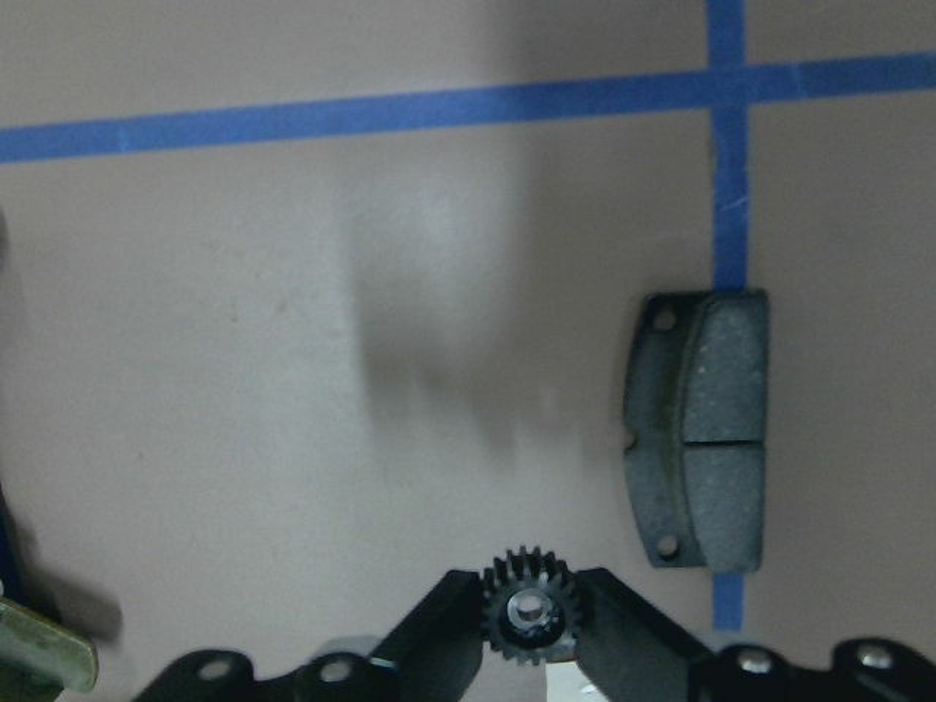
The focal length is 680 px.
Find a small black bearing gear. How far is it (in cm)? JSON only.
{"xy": [518, 635], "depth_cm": 12.3}
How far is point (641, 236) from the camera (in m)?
0.195
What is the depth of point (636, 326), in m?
0.201
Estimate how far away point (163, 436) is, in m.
0.217
